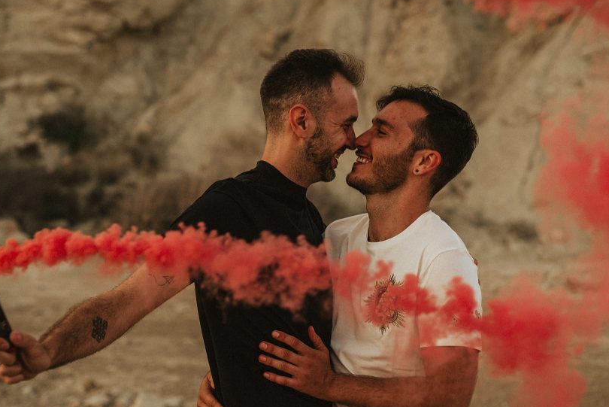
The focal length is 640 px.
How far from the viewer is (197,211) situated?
7.52ft

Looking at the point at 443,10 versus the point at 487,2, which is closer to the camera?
the point at 487,2

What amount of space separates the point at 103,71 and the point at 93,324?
1451 centimetres

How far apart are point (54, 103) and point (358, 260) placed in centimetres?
1397

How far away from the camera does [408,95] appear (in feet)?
9.24

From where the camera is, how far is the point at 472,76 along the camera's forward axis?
44.8 feet

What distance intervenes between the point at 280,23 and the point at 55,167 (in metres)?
6.09

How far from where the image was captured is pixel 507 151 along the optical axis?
12403 millimetres

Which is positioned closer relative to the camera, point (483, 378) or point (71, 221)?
point (483, 378)

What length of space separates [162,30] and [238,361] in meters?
15.0

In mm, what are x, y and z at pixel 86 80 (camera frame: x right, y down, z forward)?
(-5236, -2949, 15419)

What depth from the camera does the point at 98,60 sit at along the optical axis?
1542cm

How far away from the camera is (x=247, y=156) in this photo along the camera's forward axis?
1349 centimetres

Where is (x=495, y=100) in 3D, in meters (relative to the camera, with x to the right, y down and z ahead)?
(3.90, -2.11, 13.18)

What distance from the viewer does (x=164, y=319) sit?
816cm

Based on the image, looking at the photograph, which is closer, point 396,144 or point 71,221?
point 396,144

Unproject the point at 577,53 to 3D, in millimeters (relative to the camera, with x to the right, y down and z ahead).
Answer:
(5204, -2864, 12234)

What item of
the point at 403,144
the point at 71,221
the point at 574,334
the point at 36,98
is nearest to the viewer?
the point at 403,144

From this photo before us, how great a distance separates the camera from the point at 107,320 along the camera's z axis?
2.12 metres

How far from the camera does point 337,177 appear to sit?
12.6 meters

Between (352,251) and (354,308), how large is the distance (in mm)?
244

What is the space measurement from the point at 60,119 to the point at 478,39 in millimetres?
9504

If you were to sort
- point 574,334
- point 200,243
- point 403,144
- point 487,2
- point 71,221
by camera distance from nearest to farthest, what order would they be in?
point 200,243
point 403,144
point 574,334
point 487,2
point 71,221
